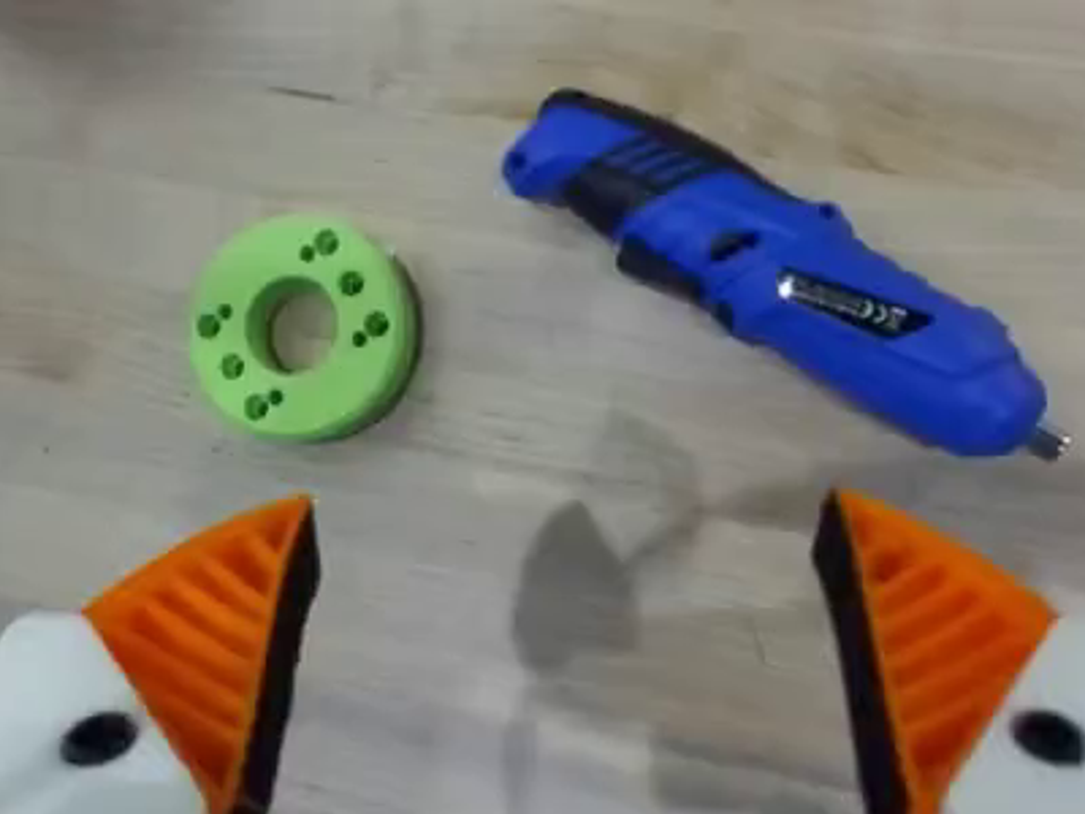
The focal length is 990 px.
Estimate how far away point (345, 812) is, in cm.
39.1
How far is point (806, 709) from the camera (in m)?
0.363
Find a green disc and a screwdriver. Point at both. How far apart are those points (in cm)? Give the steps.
Green disc: pixel (302, 324), depth ≈ 40.2 cm
Screwdriver: pixel (782, 267), depth ≈ 33.2 cm
Offset across the image ≈ 17.8 cm
Depth offset = 40.2 − 33.2 = 7.0 cm
Straight-line distance = √(offset across the image² + depth offset²) = √(17.8² + 7.0²) = 19.1 cm
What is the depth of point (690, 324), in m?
0.378
